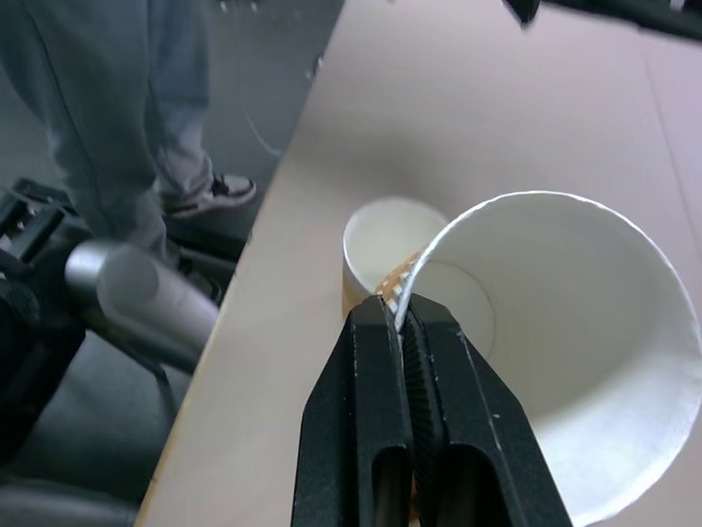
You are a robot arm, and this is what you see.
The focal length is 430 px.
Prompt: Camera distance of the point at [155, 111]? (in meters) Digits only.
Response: 0.813

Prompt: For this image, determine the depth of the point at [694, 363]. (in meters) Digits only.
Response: 0.097

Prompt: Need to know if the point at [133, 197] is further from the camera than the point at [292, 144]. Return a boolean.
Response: True

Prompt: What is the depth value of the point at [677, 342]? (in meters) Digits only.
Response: 0.100

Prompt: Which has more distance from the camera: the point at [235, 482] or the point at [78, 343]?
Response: point at [78, 343]

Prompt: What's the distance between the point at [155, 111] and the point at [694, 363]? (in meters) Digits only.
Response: 0.894

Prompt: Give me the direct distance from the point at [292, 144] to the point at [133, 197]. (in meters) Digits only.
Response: 0.527

